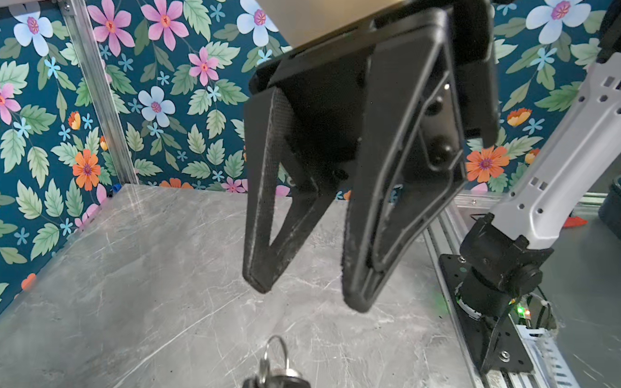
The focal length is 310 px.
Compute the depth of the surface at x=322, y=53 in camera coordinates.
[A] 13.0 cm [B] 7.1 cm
A
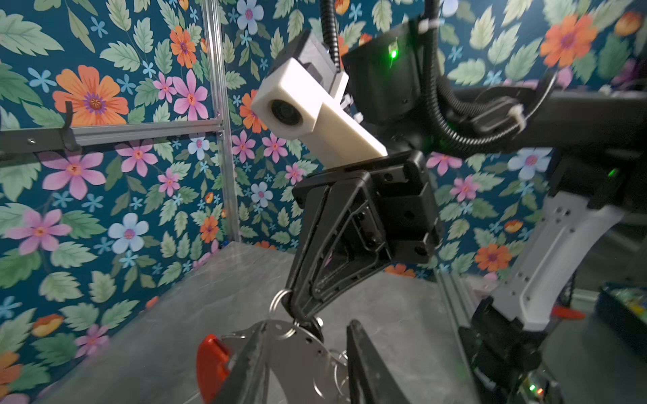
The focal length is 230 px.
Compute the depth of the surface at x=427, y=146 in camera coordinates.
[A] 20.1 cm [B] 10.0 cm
A
